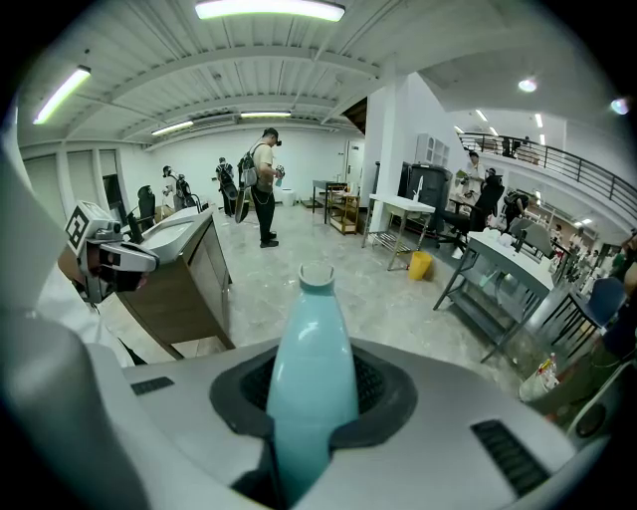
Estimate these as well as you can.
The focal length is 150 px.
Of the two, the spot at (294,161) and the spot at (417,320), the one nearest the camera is the spot at (417,320).
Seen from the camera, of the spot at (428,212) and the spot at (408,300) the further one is the spot at (428,212).
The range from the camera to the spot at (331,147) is 13.6 ft.
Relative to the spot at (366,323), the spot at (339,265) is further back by 2.2 ft.
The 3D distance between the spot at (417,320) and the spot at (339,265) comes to 3.3 ft.
